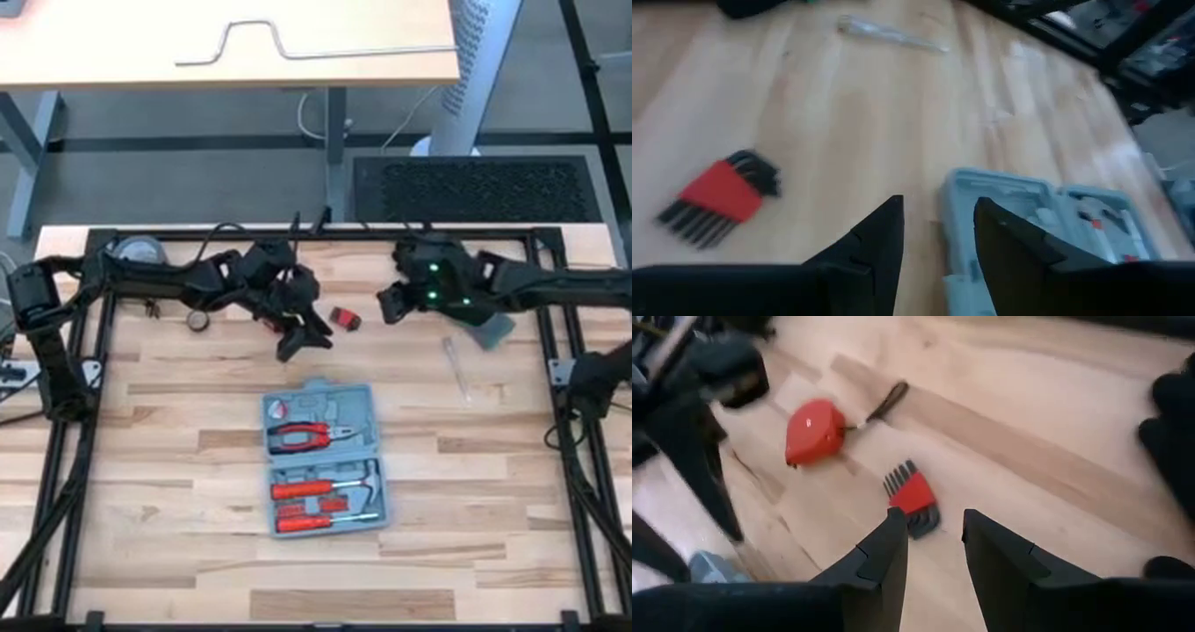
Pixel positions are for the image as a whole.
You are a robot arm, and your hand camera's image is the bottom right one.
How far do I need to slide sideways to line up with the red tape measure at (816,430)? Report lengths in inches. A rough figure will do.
Should be 4 in to the left.

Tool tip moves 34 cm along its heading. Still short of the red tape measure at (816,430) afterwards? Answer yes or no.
no

